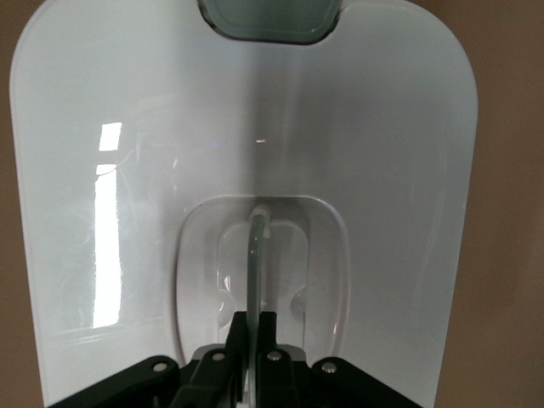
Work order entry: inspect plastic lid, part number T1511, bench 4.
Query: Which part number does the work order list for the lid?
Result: The work order lists part number T1511.
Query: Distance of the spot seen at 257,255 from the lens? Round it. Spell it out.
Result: Seven inches
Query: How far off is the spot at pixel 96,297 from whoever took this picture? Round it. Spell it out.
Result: Seven inches
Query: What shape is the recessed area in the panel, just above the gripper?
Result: It is roughly a rectangle with rounded corners.
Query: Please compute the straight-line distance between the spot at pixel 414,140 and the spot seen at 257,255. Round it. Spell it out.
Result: Four inches
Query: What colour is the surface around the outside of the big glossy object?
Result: Brown
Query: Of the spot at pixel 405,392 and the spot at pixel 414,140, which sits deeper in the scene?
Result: The spot at pixel 405,392
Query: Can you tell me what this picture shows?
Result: A glossy white panel with rounded corners, a grey-green piece at its top edge and a recessed area near its lower middle, sits against a brown surface, with a black gripper at the bottom of the view.
